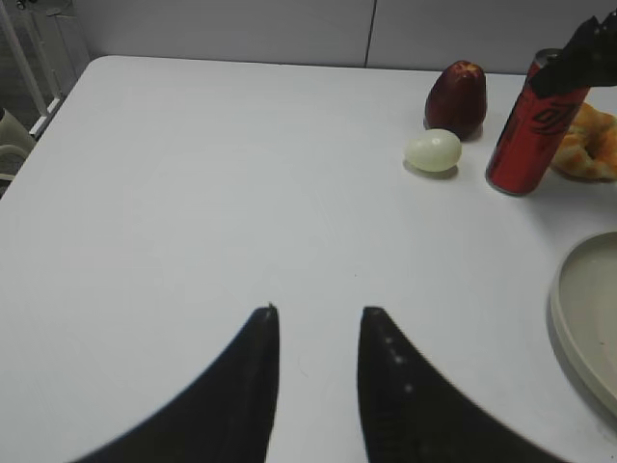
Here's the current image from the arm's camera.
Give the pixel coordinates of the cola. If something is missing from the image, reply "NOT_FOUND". 529,130
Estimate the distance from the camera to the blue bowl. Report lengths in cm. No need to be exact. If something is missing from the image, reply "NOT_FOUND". NOT_FOUND
